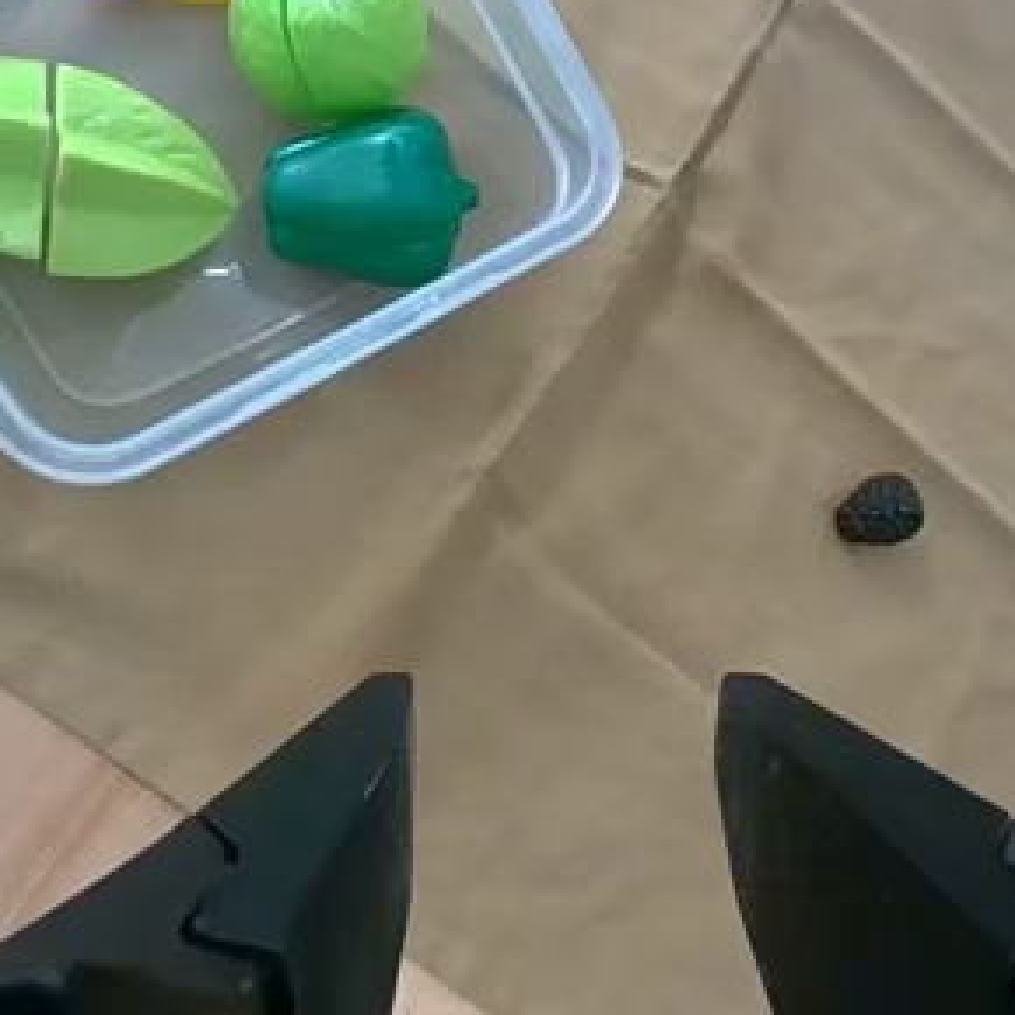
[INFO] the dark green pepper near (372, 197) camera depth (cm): 29.5
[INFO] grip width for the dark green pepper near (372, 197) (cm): 5.7
